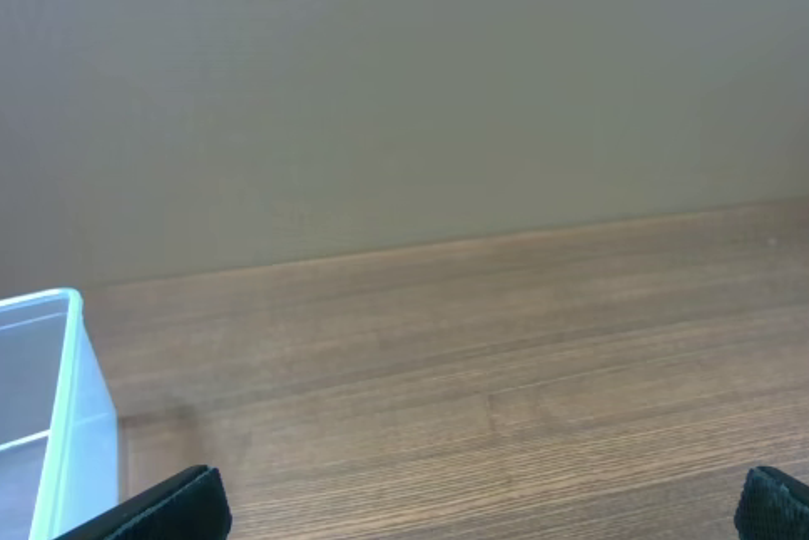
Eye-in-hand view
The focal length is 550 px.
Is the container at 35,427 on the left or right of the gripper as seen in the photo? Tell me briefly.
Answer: To line up with the container at 35,427, the gripper must shift left.
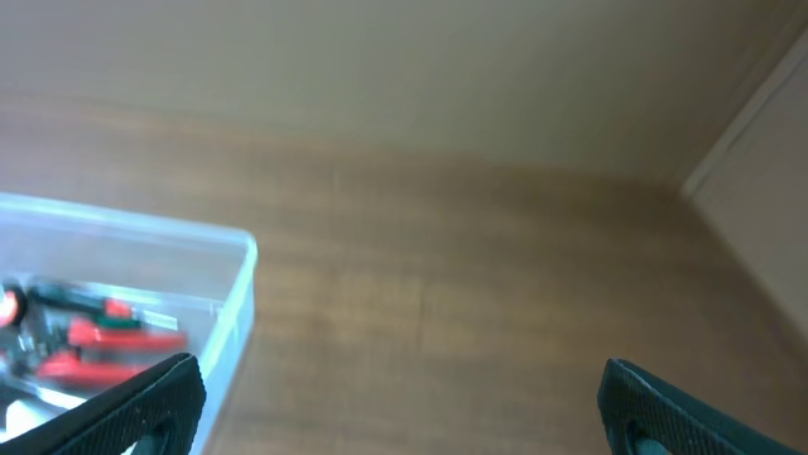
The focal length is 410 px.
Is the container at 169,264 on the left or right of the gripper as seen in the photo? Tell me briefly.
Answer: To line up with the container at 169,264, the gripper must shift left.
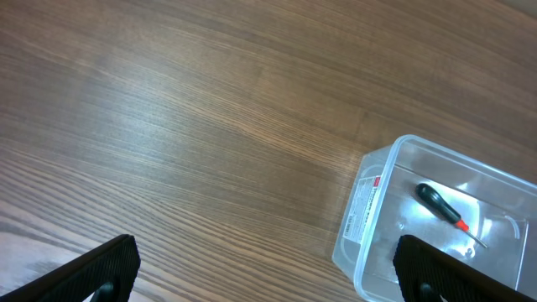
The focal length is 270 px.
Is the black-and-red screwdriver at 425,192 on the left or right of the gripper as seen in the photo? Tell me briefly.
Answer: To line up with the black-and-red screwdriver at 425,192, the gripper must shift right.
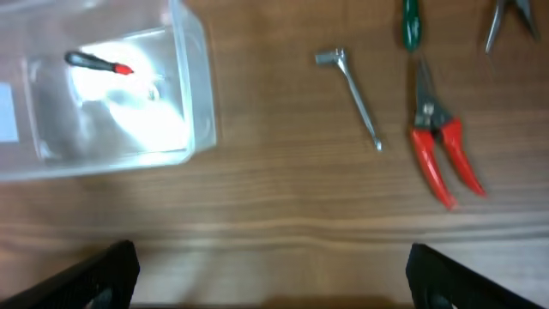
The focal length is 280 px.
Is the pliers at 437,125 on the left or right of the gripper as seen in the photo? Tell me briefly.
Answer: To line up with the pliers at 437,125, the gripper must shift right.
